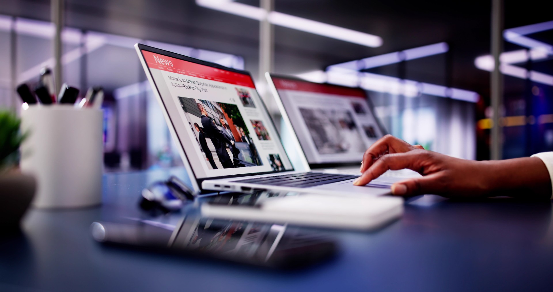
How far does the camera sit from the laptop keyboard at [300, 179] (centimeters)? about 47.9 centimeters
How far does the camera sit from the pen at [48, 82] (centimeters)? about 40.3 centimeters
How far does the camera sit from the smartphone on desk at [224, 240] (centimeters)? about 26.8 centimeters
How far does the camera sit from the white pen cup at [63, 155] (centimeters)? about 38.2 centimeters
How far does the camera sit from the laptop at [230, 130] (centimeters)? about 52.5 centimeters
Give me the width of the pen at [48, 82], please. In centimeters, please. about 1.2 centimeters
